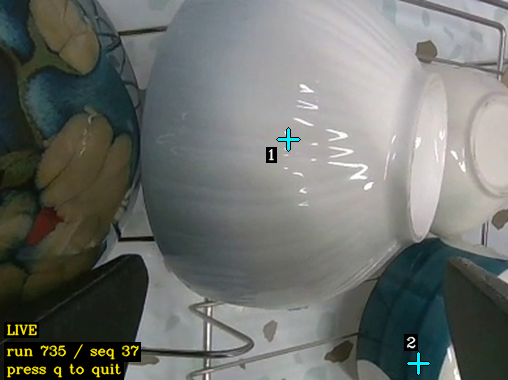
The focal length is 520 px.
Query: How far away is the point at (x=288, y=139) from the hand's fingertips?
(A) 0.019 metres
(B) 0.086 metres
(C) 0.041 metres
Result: (C) 0.041 metres
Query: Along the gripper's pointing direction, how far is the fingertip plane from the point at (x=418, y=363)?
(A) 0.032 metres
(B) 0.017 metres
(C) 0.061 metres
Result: (B) 0.017 metres
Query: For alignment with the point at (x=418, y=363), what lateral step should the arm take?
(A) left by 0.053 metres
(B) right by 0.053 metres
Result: (B) right by 0.053 metres
